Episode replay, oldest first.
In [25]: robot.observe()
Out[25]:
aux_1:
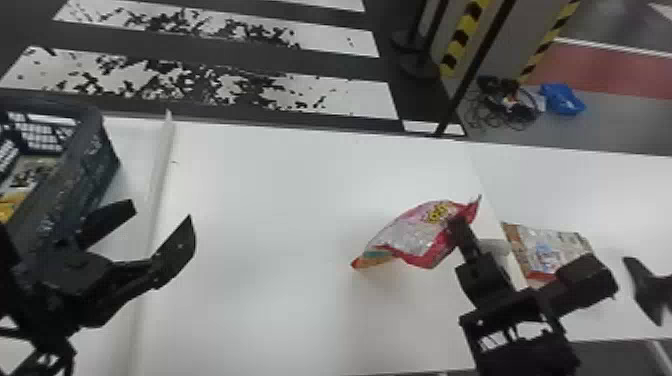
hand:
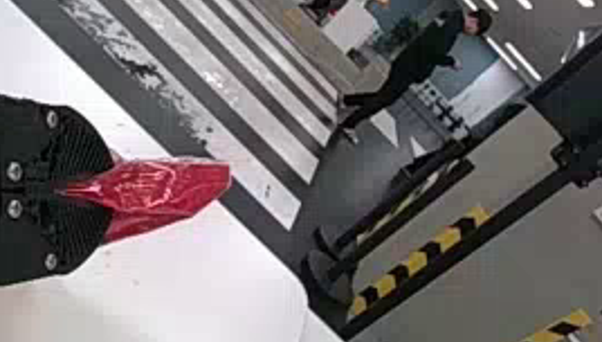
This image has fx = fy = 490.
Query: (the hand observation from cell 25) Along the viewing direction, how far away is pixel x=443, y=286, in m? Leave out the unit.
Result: 2.36
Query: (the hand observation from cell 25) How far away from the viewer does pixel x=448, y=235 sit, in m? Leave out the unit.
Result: 2.27
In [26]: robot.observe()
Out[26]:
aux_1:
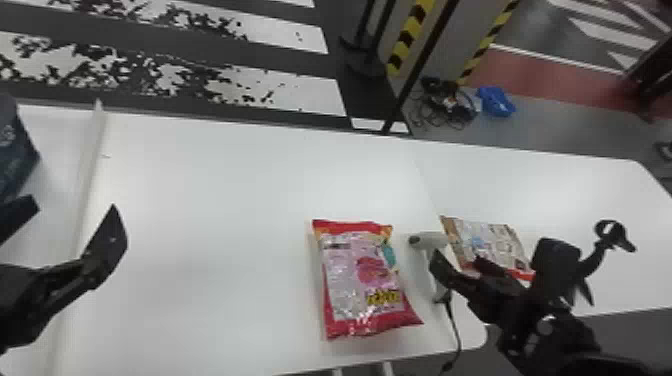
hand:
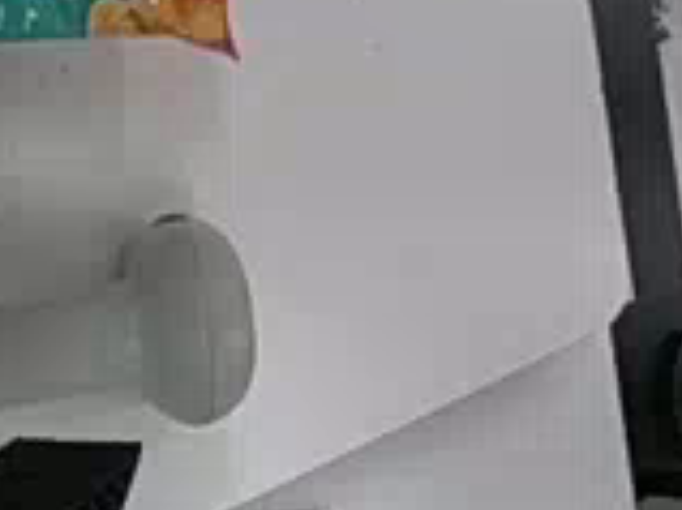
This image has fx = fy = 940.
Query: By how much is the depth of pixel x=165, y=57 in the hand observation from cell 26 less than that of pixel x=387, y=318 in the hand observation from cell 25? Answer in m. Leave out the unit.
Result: 2.09
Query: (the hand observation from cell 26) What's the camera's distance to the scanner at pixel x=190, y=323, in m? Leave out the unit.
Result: 0.28
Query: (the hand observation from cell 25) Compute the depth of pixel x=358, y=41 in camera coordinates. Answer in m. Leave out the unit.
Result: 8.79
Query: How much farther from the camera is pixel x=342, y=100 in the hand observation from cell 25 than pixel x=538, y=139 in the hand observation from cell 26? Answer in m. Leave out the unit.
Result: 5.57
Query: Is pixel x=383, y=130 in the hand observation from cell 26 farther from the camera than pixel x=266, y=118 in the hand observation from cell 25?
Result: No
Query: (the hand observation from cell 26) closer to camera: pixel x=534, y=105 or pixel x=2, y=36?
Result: pixel x=2, y=36
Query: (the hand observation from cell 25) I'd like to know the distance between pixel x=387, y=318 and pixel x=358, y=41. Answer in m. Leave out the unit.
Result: 7.03
